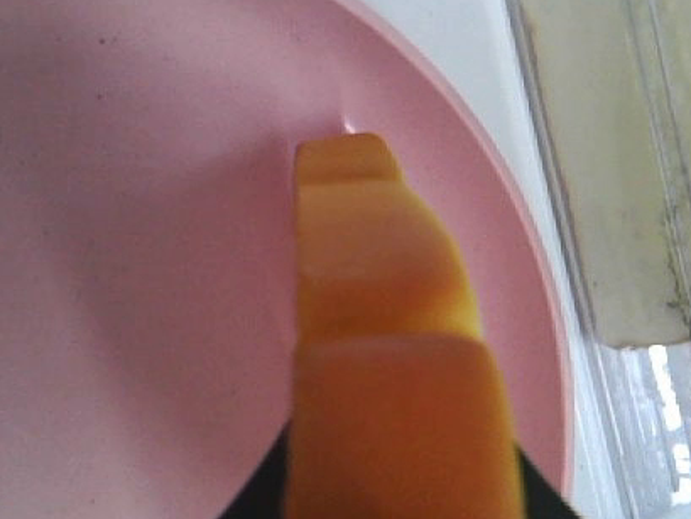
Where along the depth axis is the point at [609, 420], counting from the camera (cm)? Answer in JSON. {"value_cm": 25}
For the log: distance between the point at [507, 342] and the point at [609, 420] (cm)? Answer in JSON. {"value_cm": 7}
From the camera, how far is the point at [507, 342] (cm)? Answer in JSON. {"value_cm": 21}
